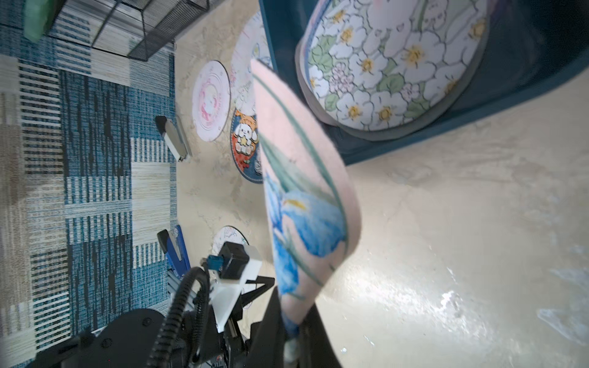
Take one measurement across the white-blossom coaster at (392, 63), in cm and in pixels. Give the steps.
Physical size ≈ 20.3 cm
Edges: (296, 70), (475, 70)
Size in pixels = 475 - 296 = 179 px
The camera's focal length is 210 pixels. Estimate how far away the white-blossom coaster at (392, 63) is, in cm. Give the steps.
Distance = focal length * physical size / size in pixels = 210 * 20.3 / 179 = 23.8 cm
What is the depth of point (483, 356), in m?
0.210
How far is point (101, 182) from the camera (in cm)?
59.8
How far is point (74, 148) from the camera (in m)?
0.552
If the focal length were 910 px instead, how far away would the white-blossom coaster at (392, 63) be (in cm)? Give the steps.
Distance = focal length * physical size / size in pixels = 910 * 20.3 / 179 = 103.2 cm
